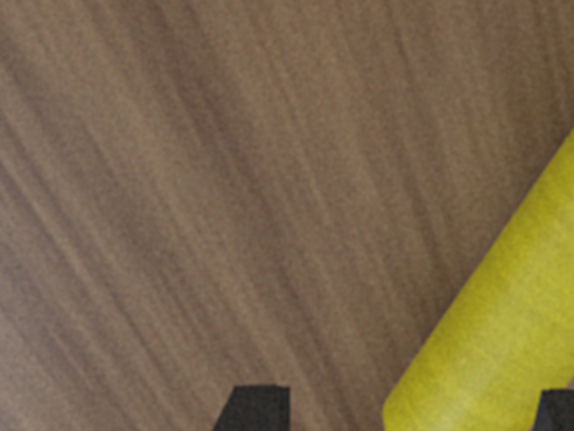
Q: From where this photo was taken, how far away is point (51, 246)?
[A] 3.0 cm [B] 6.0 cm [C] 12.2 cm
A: C
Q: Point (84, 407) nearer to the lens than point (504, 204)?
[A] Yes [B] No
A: B
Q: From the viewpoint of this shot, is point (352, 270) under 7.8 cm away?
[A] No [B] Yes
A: A
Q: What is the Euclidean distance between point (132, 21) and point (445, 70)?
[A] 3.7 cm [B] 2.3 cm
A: A
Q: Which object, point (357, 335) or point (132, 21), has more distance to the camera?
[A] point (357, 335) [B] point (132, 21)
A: A
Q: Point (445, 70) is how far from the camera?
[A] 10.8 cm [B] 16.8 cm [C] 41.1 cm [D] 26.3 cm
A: A
